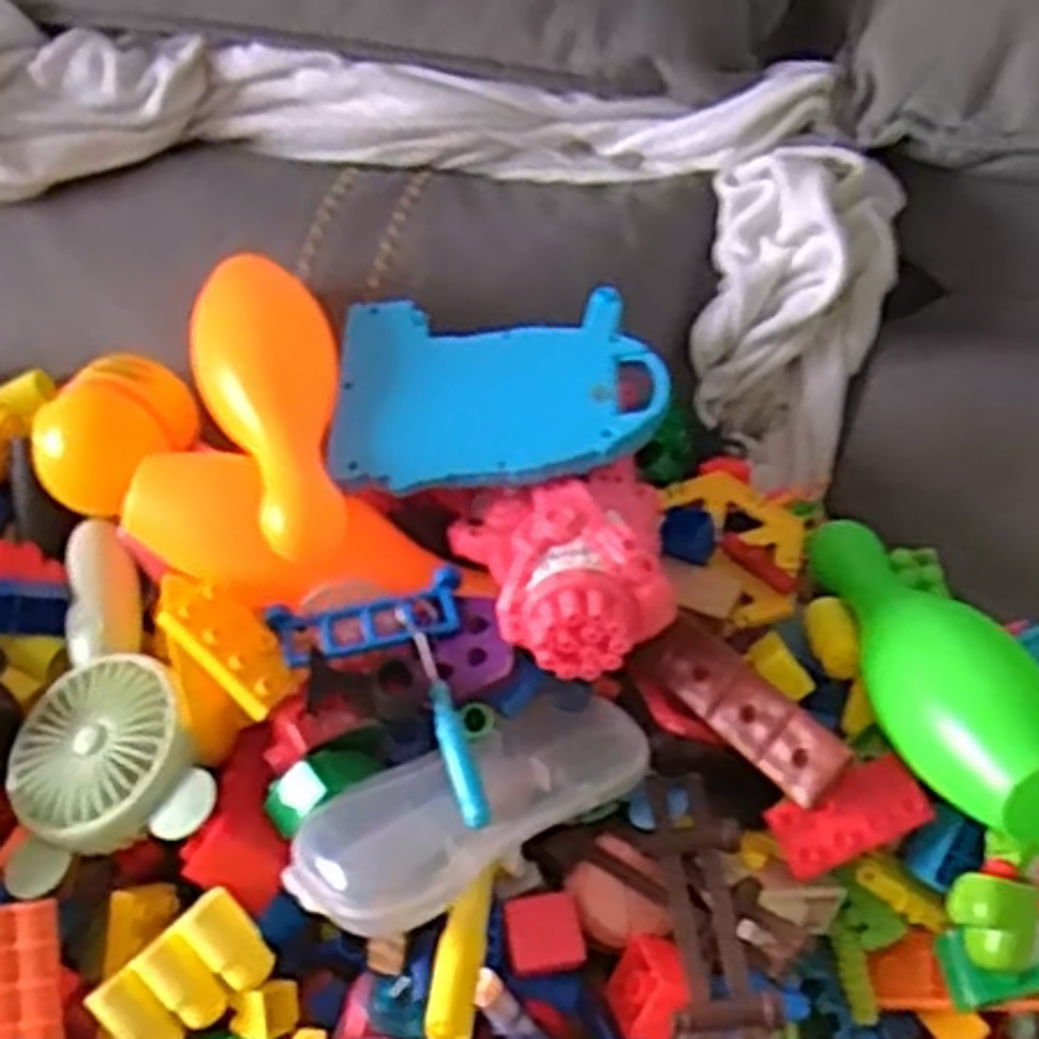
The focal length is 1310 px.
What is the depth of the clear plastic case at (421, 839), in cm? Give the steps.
Edges: (297, 900), (641, 727)
Real span ≈ 16.4 cm
Span in pixels = √((641 - 297)² + (900 - 727)²) = 385 px
Depth = focal length × real span / span in pixels = 1310 × 16.4 / 385 = 55.8 cm
